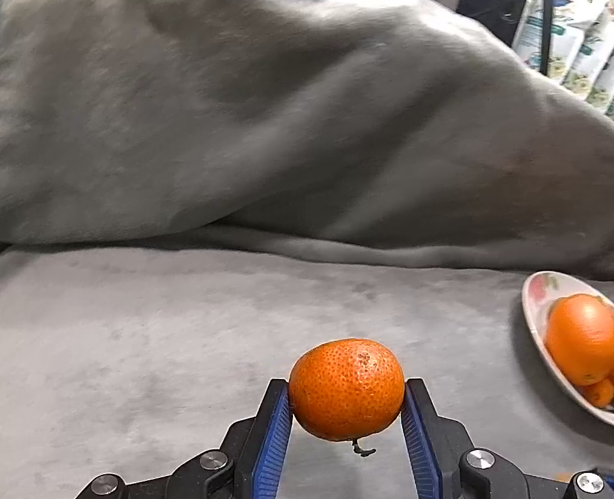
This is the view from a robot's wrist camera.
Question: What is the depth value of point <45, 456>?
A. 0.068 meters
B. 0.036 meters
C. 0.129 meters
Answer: C. 0.129 meters

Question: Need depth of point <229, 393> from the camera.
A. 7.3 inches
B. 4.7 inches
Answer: A. 7.3 inches

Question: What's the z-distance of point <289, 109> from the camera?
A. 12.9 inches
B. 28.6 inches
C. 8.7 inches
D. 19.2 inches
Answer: C. 8.7 inches

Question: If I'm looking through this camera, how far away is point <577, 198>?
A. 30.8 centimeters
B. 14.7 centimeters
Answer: A. 30.8 centimeters

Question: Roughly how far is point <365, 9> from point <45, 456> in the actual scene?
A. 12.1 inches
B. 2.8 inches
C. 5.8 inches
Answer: A. 12.1 inches

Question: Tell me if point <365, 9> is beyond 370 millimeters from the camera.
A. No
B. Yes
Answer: A. No

